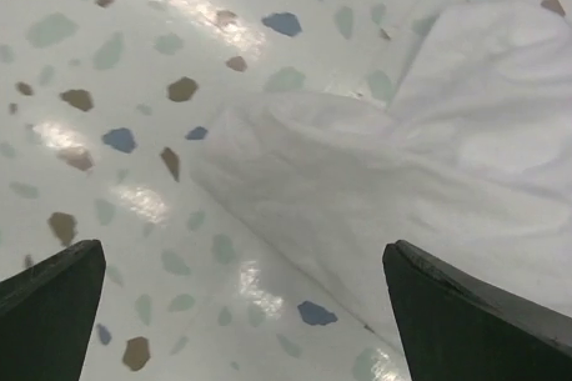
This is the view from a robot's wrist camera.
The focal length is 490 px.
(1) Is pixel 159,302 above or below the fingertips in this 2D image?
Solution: below
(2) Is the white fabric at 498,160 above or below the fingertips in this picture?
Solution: above
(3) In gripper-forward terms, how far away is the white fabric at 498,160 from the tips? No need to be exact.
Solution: 0.08 metres
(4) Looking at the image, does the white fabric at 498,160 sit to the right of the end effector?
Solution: yes
